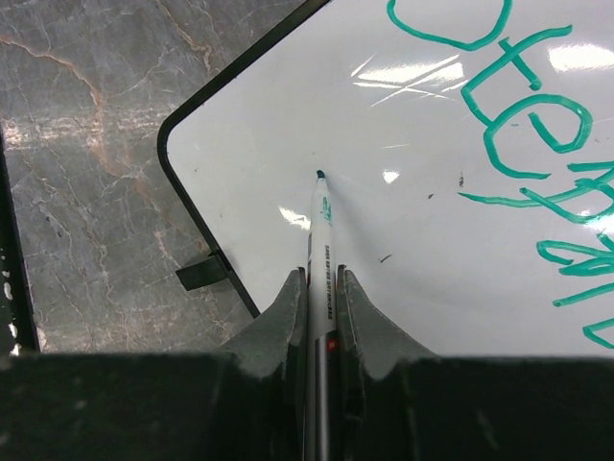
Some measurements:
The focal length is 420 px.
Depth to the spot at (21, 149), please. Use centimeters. 22.7 cm
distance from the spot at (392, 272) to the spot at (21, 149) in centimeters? 20.4 cm
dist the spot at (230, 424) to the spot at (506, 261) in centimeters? 14.8 cm
